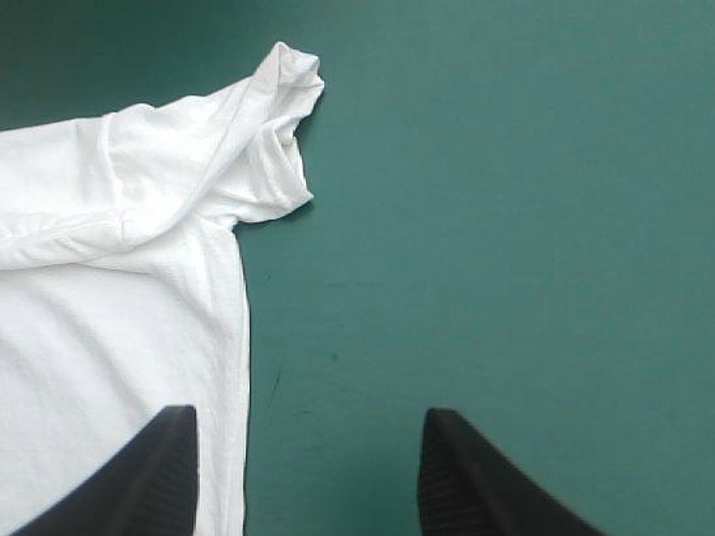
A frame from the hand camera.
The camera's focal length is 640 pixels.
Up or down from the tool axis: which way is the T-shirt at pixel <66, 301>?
Down.
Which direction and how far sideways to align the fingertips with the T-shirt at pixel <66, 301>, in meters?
0.153 m left.
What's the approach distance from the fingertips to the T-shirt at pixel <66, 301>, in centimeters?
Approx. 27.9 cm.
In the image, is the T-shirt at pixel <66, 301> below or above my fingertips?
Above.
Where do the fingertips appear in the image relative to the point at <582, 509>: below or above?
Above.
